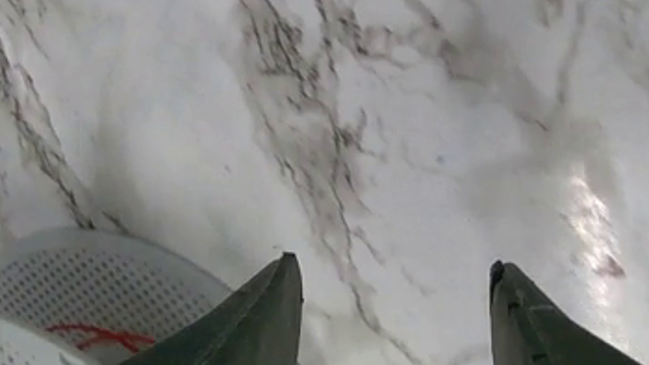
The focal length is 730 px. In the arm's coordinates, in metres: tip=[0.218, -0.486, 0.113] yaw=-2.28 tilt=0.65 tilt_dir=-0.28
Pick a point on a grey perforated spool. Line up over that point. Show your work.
Grey perforated spool: pixel (63, 276)
Spot straight below the gripper: (491, 168)
Gap right in the image ≈ -0.182 m
Gap up in the image ≈ -0.063 m
Image right, in the arm's axes = (cos(yaw), sin(yaw)) = (cos(-2.28), sin(-2.28)) = (-0.651, -0.759)
Image up, in the arm's axes = (-sin(yaw), cos(yaw)) = (0.759, -0.651)
Move = gap right × image right + gap up × image up = -0.182 × (-0.651, -0.759) + (-0.063) × (0.759, -0.651) = (0.071, 0.179) m
New position = tip + move = (0.218, -0.486) + (0.071, 0.179) = (0.289, -0.307) m
Length of the move = √(0.071² + 0.179²) = 0.193 m
Lined up to begin with (within 0.02 m)? 0.193 ≥ 0.02, so no
